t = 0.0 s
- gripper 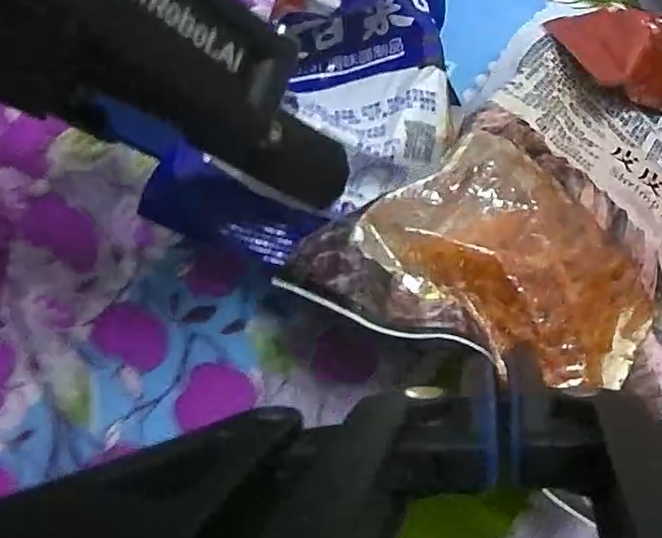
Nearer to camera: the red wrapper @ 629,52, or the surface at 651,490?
The closer one is the surface at 651,490.

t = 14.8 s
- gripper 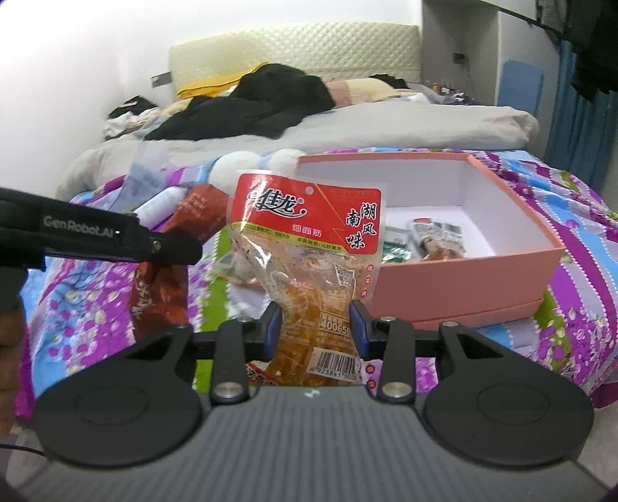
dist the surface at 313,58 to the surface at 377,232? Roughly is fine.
About 1980 millimeters.

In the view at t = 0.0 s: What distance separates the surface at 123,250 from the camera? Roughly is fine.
I'd estimate 219 millimeters.

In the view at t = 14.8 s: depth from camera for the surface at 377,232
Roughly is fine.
I'd estimate 170 millimeters.

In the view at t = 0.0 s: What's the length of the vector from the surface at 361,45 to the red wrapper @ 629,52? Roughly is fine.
Estimated: 100 millimeters.

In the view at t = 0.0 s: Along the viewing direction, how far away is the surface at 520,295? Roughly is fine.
It's 161 millimeters away.

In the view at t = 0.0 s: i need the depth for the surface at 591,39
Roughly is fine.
236 millimeters or so.

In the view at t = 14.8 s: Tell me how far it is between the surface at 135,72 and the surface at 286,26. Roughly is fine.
I get 1198 millimeters.

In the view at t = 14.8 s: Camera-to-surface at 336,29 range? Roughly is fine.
Roughly 1588 millimeters from the viewpoint.

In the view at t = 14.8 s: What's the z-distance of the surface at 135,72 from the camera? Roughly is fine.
Its depth is about 1622 millimeters.

